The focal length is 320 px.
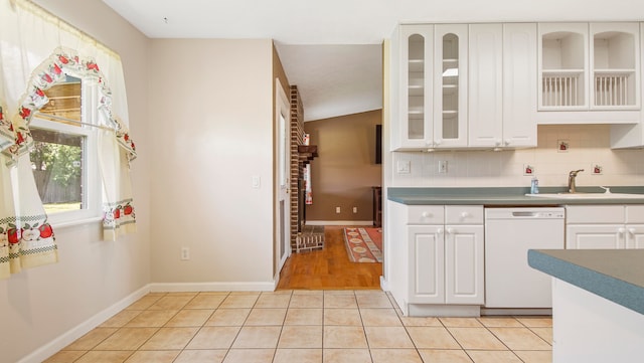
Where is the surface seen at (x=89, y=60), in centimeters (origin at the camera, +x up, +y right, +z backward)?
(76, -147, -203)

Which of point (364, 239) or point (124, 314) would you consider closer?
point (124, 314)

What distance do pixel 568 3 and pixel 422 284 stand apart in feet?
7.32

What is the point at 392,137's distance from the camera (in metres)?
2.74

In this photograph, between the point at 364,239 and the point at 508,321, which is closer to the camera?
the point at 508,321

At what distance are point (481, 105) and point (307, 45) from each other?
1.68 m

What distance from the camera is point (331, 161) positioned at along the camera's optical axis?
23.9 feet

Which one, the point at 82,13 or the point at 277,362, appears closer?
the point at 277,362

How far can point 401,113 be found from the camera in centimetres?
254

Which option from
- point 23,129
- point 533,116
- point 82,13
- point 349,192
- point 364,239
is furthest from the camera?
point 349,192

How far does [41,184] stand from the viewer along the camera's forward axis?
1838mm

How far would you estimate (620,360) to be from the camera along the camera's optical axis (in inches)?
22.5

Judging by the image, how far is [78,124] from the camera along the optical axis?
2037mm

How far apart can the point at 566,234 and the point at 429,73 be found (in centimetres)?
150

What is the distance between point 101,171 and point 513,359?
110 inches

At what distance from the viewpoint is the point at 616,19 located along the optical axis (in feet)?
8.13

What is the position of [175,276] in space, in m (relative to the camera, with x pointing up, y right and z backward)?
(-0.83, -1.29, -2.85)

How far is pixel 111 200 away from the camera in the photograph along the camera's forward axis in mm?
2221

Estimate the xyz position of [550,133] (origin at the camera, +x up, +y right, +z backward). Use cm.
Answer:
(41, 195, -275)

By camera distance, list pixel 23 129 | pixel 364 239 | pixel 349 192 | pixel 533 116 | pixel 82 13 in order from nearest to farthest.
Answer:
pixel 23 129 < pixel 82 13 < pixel 533 116 < pixel 364 239 < pixel 349 192

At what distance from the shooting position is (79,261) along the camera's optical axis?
204 cm

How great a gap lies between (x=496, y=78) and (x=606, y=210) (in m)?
1.19

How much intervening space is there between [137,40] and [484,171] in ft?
10.2
